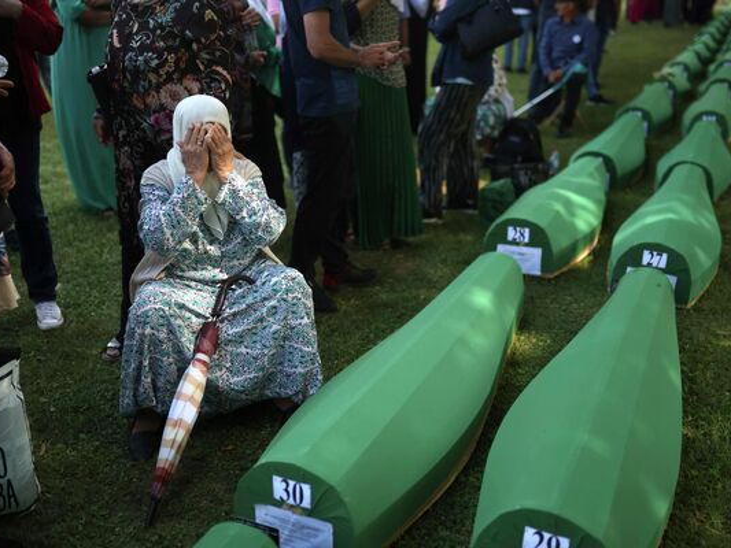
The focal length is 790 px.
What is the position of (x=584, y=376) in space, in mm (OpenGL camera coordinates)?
(674, -314, -2448)

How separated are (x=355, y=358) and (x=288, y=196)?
2.64 m

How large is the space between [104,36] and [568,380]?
12.5 feet

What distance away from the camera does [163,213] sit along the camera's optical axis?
2.78m

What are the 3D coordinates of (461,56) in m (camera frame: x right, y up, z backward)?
(0.60, 1.35, -4.93)

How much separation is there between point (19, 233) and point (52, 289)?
34 centimetres

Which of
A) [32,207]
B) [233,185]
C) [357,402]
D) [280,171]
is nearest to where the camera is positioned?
[357,402]

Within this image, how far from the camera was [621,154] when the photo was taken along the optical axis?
590 centimetres

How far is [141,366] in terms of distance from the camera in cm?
277

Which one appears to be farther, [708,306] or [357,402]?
[708,306]

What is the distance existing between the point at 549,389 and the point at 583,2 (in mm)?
6402

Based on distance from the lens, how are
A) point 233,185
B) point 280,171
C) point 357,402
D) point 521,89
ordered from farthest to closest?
1. point 521,89
2. point 280,171
3. point 233,185
4. point 357,402

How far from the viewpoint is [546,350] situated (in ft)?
11.6

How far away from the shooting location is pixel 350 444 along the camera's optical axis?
219cm

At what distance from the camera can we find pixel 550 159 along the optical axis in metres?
6.10

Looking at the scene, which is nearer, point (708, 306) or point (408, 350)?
point (408, 350)

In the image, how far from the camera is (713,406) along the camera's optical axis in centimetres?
306

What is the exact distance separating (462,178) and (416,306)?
1.68 meters

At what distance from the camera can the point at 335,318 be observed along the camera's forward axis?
12.9ft

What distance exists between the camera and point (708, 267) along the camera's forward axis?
3.97 metres

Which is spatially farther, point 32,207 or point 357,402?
point 32,207

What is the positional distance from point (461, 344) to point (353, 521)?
908 millimetres

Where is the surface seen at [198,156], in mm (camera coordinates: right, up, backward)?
(-589, 412, -2781)
